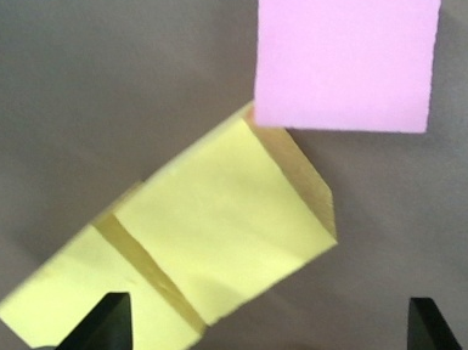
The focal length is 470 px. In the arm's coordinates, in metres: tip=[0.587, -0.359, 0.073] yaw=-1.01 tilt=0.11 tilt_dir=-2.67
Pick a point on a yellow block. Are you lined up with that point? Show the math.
Yellow block: at (236, 213)
Spot straight below the gripper: (274, 291)
Gap right in the picture ≈ -0.014 m
Gap up in the picture ≈ 0.032 m
Picture right, in the arm's axes = (cos(yaw), sin(yaw)) = (cos(-1.01), sin(-1.01)) = (0.532, -0.847)
Picture up, in the arm's axes = (-sin(yaw), cos(yaw)) = (0.847, 0.532)
Move = gap right × picture right + gap up × picture up = -0.014 × (0.532, -0.847) + 0.032 × (0.847, 0.532) = (0.020, 0.029) m
New position = tip + move = (0.587, -0.359) + (0.020, 0.029) = (0.607, -0.330) m
Distance to move = √(0.020² + 0.029²) = 0.035 m
Lined up (within 0.02 m)? 0.035 ≥ 0.02, so no
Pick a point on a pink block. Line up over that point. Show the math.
Pink block: at (347, 22)
Spot straight below the gripper: (274, 291)
Gap right in the picture ≈ 0.027 m
Gap up in the picture ≈ 0.101 m
Picture right, in the arm's axes = (cos(yaw), sin(yaw)) = (cos(-1.01), sin(-1.01)) = (0.532, -0.847)
Picture up, in the arm's axes = (-sin(yaw), cos(yaw)) = (0.847, 0.532)
Move = gap right × picture right + gap up × picture up = 0.027 × (0.532, -0.847) + 0.101 × (0.847, 0.532) = (0.100, 0.031) m
New position = tip + move = (0.587, -0.359) + (0.100, 0.031) = (0.687, -0.328) m
Distance to move = √(0.100² + 0.031²) = 0.105 m
Already lined up (within 0.02 m)? 0.105 ≥ 0.02, so no
